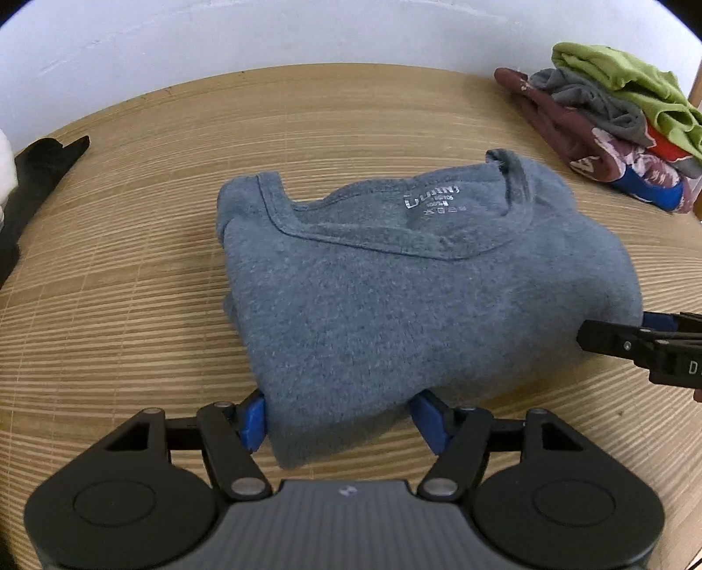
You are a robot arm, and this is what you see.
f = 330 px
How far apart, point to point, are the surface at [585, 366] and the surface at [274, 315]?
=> Somewhere around 21.9 cm.
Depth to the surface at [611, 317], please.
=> That's 14.7 cm.
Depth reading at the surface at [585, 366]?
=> Its depth is about 19.5 cm.
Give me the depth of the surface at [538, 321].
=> Roughly 14.9 cm.
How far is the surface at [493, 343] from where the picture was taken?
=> Looks like 14.4 cm.
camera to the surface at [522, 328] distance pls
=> Looks like 14.8 cm.
